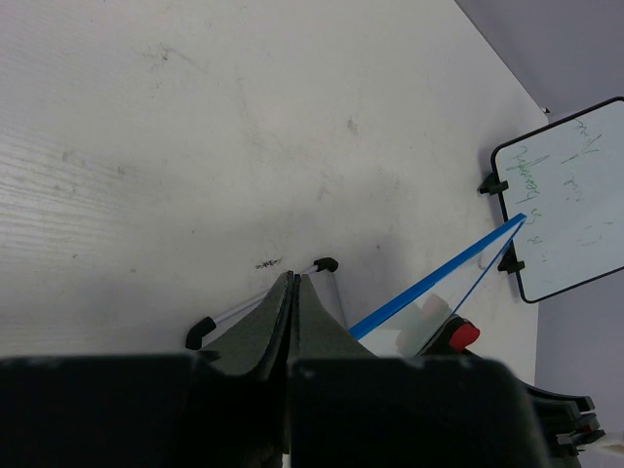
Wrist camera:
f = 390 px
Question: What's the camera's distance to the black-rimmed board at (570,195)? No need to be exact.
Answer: 23 in

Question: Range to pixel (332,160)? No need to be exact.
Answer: 15 in

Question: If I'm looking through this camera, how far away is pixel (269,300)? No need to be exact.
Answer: 4 in

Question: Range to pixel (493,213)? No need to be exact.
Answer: 25 in

